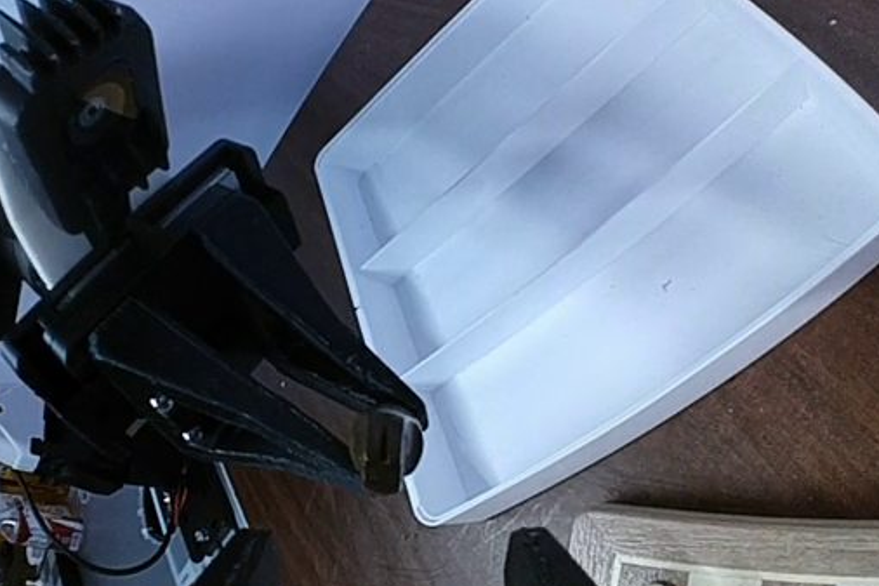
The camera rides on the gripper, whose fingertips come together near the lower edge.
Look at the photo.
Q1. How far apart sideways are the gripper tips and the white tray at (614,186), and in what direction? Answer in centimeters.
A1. 11.9cm right

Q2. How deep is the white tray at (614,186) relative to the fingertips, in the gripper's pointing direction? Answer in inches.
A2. 8.5in

